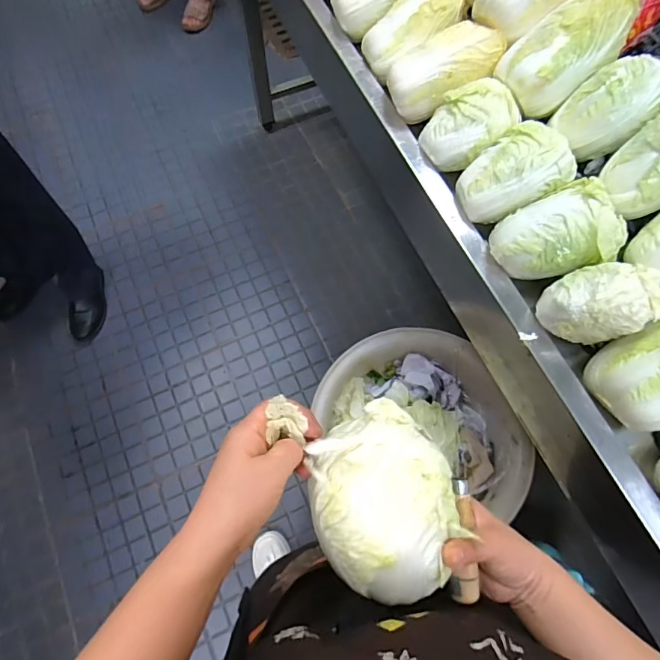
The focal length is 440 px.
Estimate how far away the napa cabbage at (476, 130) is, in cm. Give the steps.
Endpoints: (426, 156), (507, 87)
Physical size: about 16.2 cm
Apparent size = sqrt((507 - 426)^2 + (156 - 87)^2) = 106 px
Distance from the camera = focal length * physical size / apparent size = 440 * 16.2 / 106 = 67.2 cm
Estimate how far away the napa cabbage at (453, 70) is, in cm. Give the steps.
Endpoints: (392, 103), (498, 31)
Physical size: about 19.9 cm
Apparent size = sqrt((498 - 392)^2 + (103 - 31)^2) = 128 px
Distance from the camera = focal length * physical size / apparent size = 440 * 19.9 / 128 = 68.4 cm
